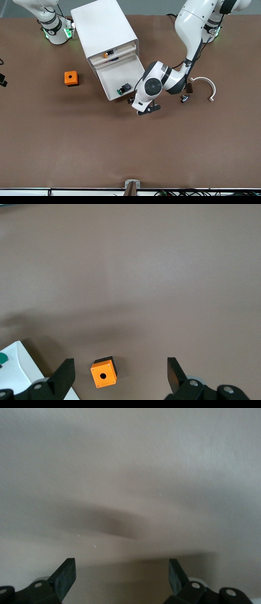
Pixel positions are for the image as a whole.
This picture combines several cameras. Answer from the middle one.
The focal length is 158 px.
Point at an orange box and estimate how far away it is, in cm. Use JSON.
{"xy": [104, 372], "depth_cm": 55.3}
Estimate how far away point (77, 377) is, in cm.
63.1
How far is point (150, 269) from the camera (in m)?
0.570
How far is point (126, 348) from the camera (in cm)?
60.9
